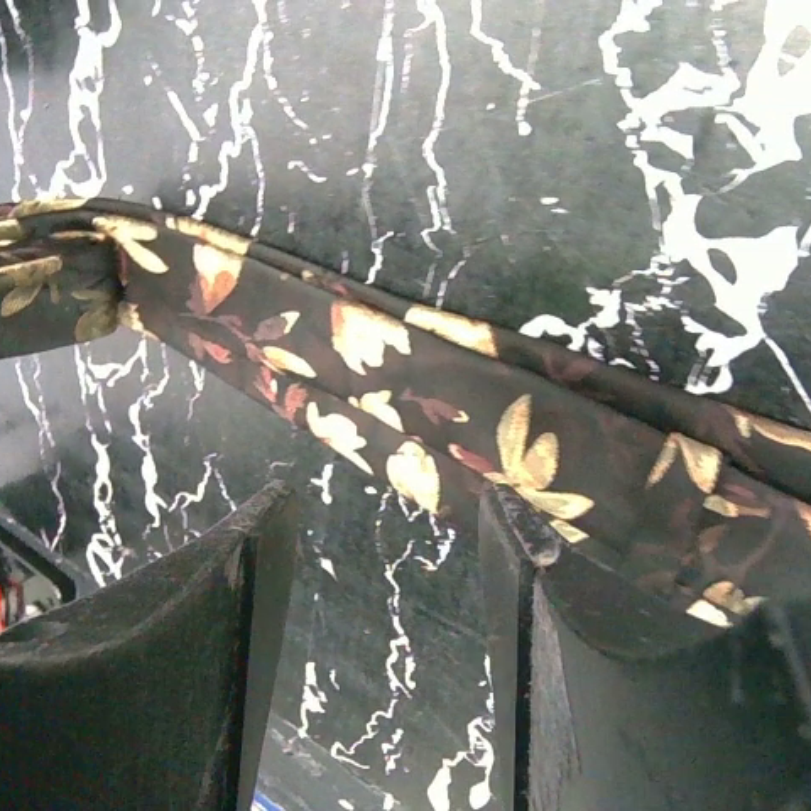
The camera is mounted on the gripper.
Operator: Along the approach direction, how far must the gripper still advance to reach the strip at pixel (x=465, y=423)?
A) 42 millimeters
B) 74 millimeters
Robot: A) 42 millimeters
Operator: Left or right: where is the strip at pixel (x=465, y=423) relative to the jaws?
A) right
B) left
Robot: A) right
